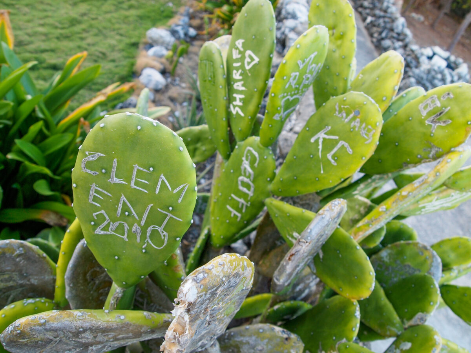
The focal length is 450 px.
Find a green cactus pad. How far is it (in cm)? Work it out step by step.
Position in the image: (132, 195)
Endpoints: (131, 285), (132, 114)
Apparent size = √((132 - 131)² + (285 - 114)²) = 171 px
True size ≈ 27.4 cm
Depth = focal length · true size / apparent size = 450 · 27.4 / 171 = 72.1 cm
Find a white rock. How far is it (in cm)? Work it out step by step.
Position in the image: (160, 37)
Endpoints: (145, 32), (174, 42)
Apparent size = √((174 - 145)² + (42 - 32)²) = 31 px
True size ≈ 16.7 cm
Depth = focal length · true size / apparent size = 450 · 16.7 / 31 = 242.4 cm
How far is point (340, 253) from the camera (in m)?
0.876
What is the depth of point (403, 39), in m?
2.707
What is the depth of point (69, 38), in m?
2.239
